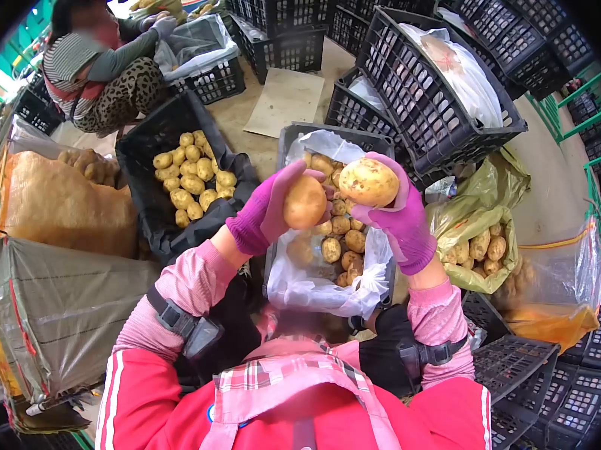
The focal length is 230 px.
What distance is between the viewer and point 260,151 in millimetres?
904

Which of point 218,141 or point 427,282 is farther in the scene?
point 218,141

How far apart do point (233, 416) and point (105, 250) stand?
658 millimetres

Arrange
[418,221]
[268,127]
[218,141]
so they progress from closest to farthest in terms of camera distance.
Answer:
1. [418,221]
2. [218,141]
3. [268,127]

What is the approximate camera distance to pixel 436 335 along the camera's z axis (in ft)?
0.86

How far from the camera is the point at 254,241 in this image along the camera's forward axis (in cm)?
29.9

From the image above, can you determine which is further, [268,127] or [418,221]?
[268,127]

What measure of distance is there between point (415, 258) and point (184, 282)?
29.6 cm

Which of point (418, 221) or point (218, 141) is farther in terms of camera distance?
point (218, 141)

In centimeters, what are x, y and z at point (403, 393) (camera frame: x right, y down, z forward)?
(22.2, 34.7, 35.2)

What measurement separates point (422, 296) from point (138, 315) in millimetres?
391

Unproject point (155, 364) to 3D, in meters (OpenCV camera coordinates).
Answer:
(-0.180, 0.169, 0.204)

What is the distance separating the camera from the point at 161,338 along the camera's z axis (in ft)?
0.77

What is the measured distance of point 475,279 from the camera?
48.6 cm

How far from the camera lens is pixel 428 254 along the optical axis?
25.2cm

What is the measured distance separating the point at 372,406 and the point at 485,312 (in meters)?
0.74

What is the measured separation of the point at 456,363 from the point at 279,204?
354 mm

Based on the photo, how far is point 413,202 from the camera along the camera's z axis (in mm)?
263

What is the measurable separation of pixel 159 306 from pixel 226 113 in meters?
0.94

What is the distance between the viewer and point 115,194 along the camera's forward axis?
1.967 feet

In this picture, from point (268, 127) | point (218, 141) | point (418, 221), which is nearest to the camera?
point (418, 221)

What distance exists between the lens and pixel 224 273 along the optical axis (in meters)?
0.29

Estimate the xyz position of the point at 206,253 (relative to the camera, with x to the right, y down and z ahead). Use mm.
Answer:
(-123, 36, 283)
